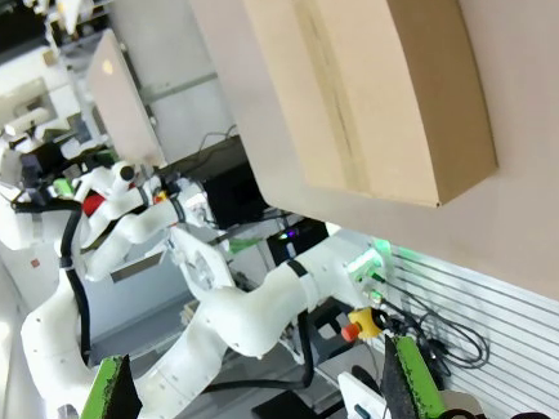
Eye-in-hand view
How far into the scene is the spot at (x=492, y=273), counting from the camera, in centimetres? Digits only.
55.5
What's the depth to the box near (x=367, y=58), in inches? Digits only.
17.0
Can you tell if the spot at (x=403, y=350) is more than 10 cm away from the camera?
Yes.
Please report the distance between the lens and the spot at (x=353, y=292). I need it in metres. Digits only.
1.008
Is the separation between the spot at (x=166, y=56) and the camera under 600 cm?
Yes.
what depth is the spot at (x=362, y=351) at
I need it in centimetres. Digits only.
294.4
